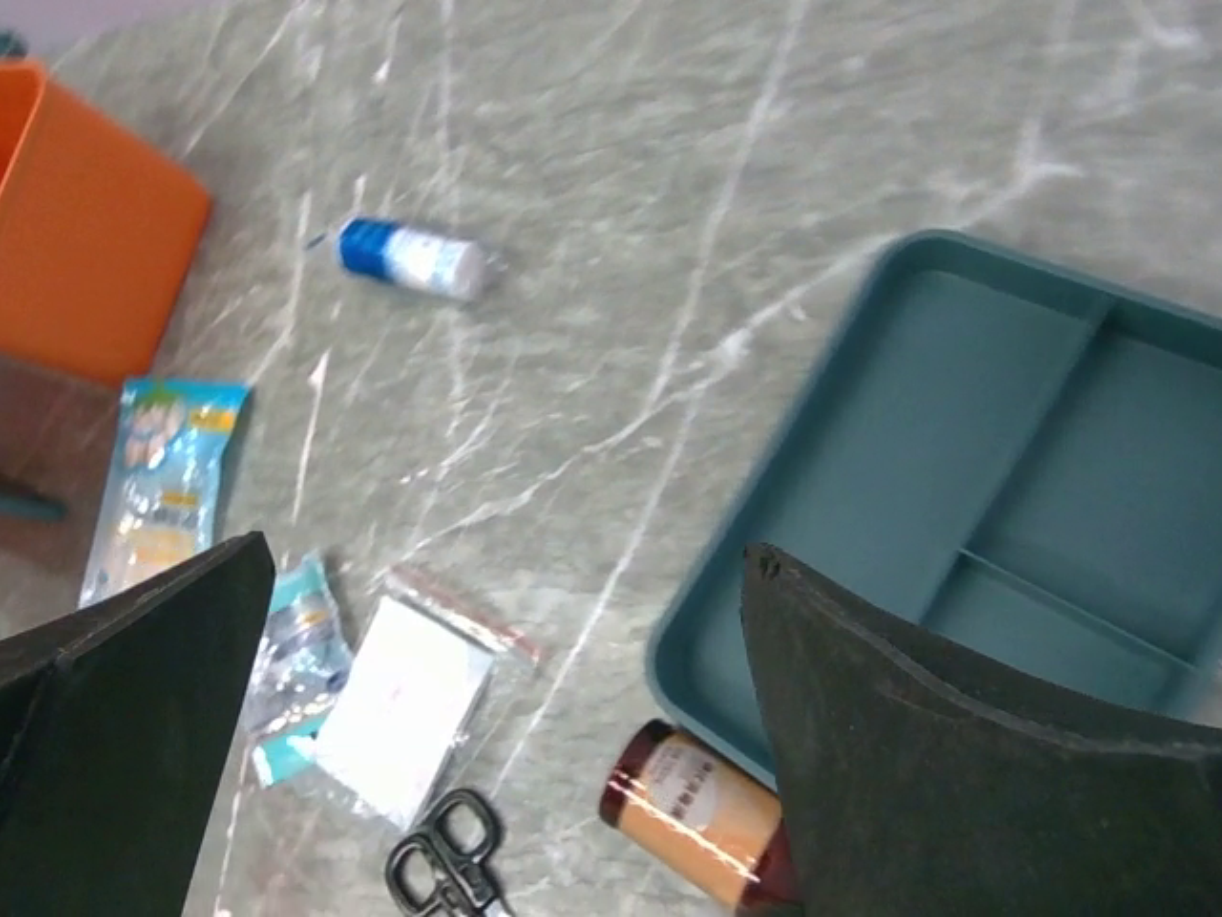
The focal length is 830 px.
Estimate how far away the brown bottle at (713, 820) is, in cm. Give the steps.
Physical span ≈ 4.1 cm
Opposite edges: (678, 871), (745, 776)
Span in the image = √((745 − 678)² + (871 − 776)²) = 116 px
Distance from the camera = focal length × physical span / span in the image = 830 × 4.1 / 116 = 29.3 cm
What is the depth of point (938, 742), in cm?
7.6
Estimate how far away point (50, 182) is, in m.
0.447
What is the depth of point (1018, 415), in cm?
31.5
